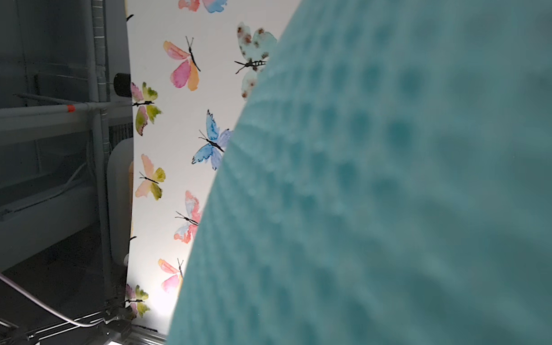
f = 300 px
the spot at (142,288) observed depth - 0.902 m.
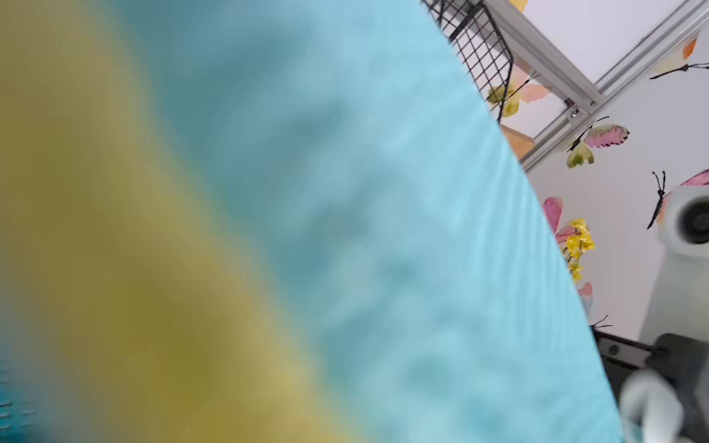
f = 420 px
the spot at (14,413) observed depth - 0.367 m.
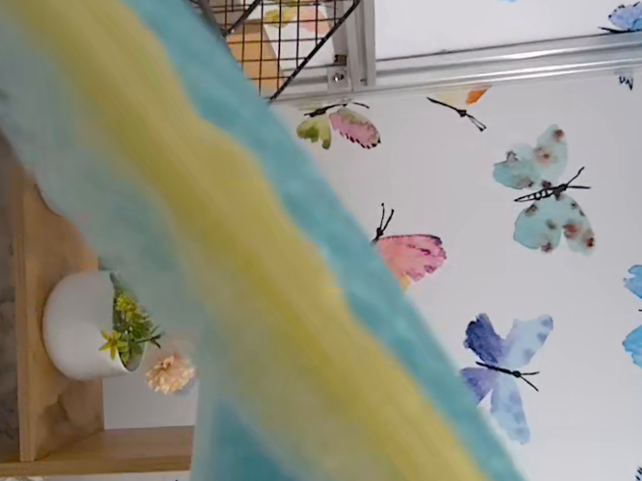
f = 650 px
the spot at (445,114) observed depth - 0.821 m.
